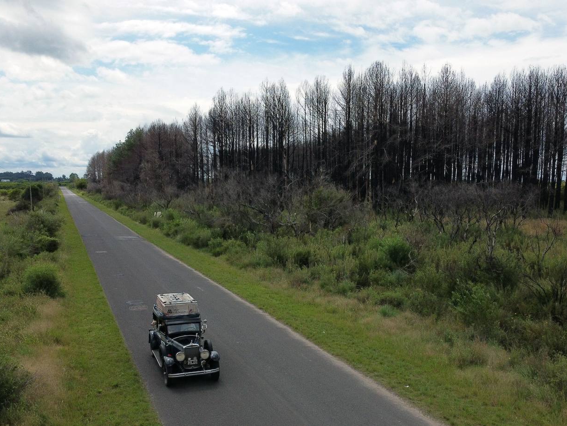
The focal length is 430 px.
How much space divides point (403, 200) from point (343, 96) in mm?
16961

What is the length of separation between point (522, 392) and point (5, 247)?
75.0 feet

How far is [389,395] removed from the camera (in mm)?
8501

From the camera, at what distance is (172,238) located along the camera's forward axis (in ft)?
106

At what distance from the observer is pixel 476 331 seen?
39.3 ft

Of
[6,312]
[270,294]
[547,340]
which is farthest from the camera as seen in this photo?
[270,294]

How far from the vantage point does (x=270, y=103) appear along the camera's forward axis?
55.3 m

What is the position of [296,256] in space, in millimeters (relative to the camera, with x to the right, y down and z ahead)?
(641, 2088, 20726)

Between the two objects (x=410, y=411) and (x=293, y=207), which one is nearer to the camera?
(x=410, y=411)

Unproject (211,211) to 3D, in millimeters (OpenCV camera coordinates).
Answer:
(-5853, -132, 34580)

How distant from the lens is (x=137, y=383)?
8739 mm

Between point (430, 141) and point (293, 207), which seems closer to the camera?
point (293, 207)

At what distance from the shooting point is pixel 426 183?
142ft

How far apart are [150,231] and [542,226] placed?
101ft

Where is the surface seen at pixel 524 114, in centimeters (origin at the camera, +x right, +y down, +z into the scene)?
(2711, -1114, 4927)

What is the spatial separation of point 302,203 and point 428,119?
94.3 ft

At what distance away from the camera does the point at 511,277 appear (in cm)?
1466

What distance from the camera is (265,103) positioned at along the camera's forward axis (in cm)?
5590

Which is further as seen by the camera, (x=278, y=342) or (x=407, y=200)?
(x=407, y=200)

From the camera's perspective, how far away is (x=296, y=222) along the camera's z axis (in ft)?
82.9

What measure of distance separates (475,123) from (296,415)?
49.9 meters

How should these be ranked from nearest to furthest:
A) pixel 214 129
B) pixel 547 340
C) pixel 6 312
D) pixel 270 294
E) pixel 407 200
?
pixel 547 340, pixel 6 312, pixel 270 294, pixel 407 200, pixel 214 129

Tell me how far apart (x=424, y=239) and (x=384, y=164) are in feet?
98.2
